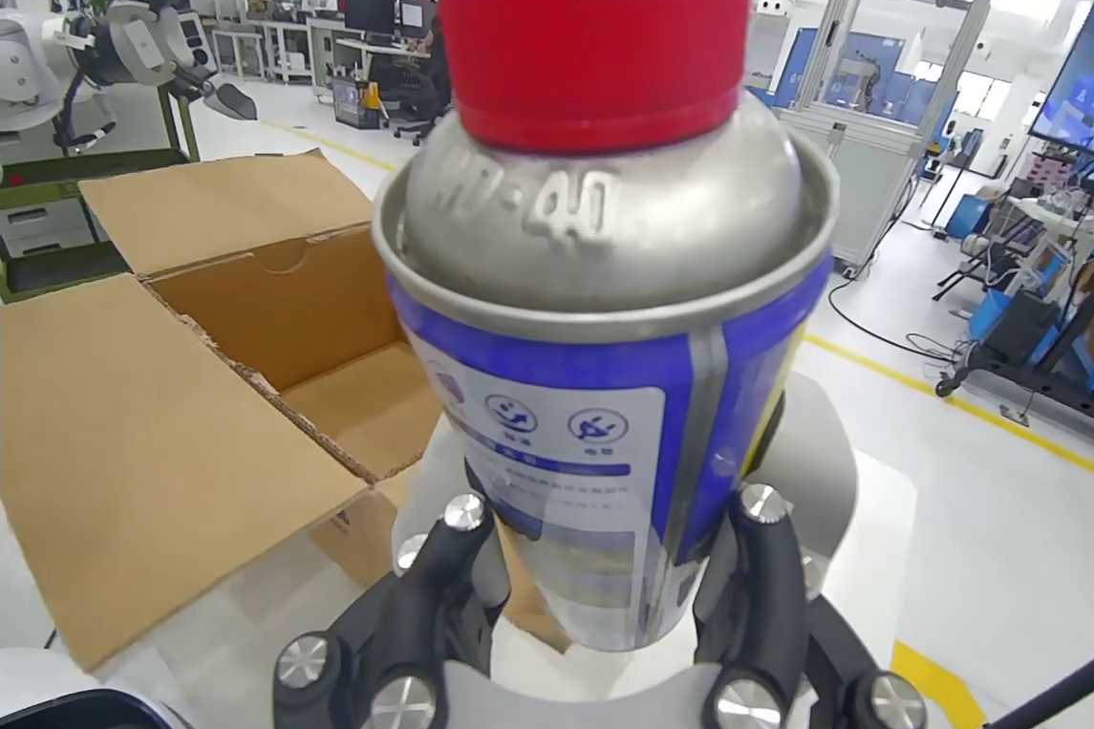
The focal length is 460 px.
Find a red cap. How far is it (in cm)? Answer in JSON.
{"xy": [588, 17], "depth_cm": 4.1}
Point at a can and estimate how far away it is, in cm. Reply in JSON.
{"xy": [611, 372], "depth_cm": 5.4}
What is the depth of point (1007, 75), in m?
4.058
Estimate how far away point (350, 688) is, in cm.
7.1
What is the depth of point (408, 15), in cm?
407.7
